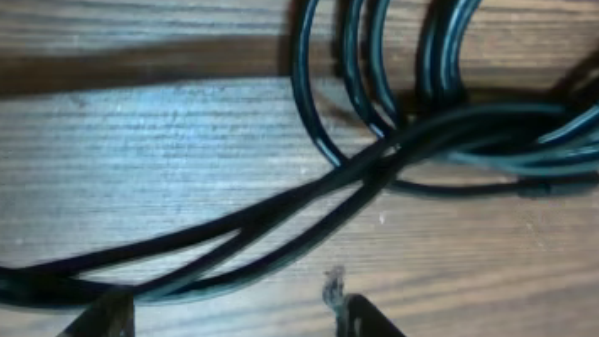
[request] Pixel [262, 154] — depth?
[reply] 0.166 m
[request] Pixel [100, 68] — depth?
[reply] 0.137 m
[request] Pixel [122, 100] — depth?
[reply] 0.144 m
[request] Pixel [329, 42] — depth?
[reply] 0.146 m
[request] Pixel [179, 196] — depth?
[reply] 0.171 m
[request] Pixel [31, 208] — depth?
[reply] 0.163 m
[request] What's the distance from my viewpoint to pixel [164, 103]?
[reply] 0.148 m
